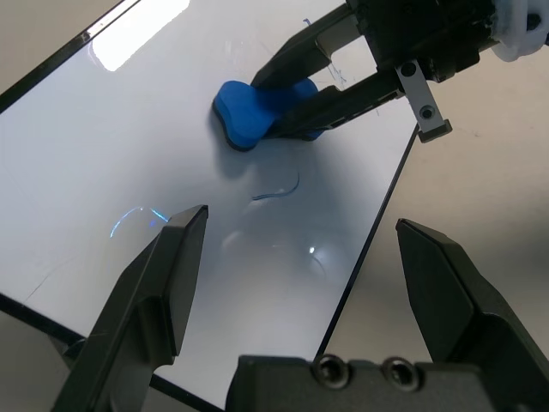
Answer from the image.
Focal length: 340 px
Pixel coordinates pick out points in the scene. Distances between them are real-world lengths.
Measured point to point, the spot at pixel x=432, y=312 and the spot at pixel x=340, y=379 are 5.3 cm apart.
In this image, the depth of the spot at pixel x=150, y=304 is roughly 7.7 cm.
The estimated distance from the spot at pixel x=322, y=58 to the spot at pixel x=482, y=42 is 7.9 cm.
A string stretched from the spot at pixel x=129, y=288 to the spot at pixel x=412, y=61 would measure 14.3 cm.
Along the depth axis, the spot at pixel x=322, y=58 lies beyond the spot at pixel x=129, y=288 by 11.1 cm.
The spot at pixel x=340, y=379 appears at a camera distance of 5.7 cm.
From the viewpoint of this photo, the spot at pixel x=482, y=42 is 14.0 cm away.
